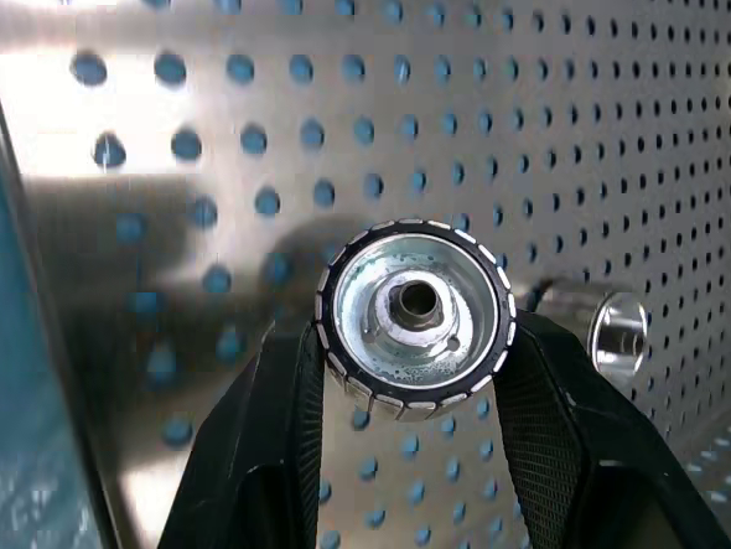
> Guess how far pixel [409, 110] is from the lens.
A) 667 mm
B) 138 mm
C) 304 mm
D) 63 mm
B
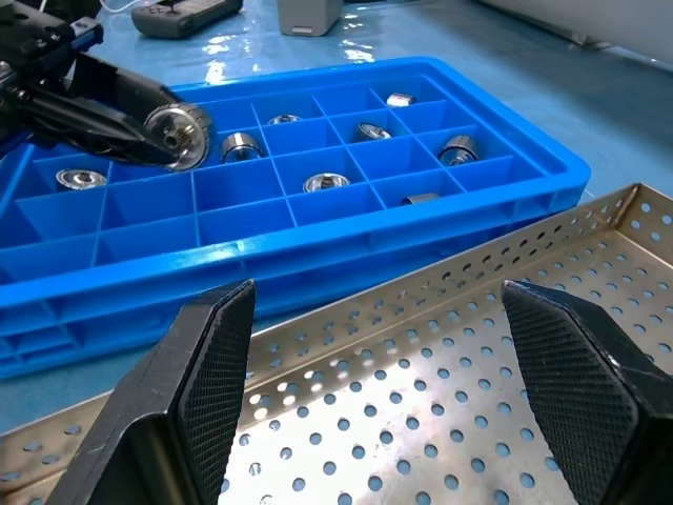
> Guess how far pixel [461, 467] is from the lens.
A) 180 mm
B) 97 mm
A
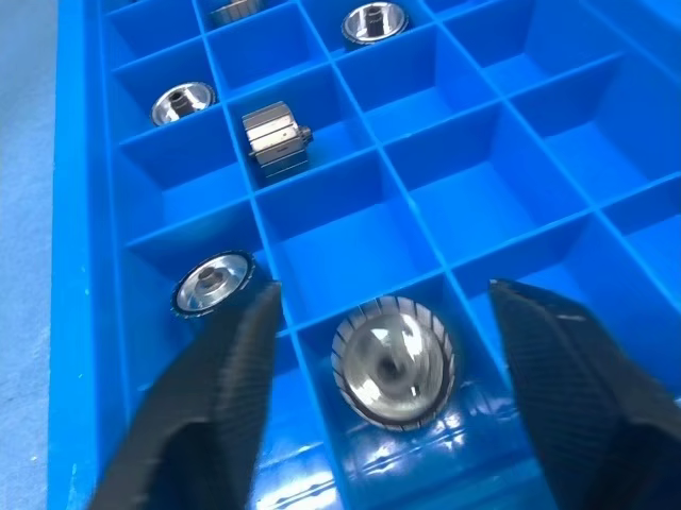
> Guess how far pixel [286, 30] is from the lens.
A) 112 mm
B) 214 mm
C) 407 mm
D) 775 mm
B
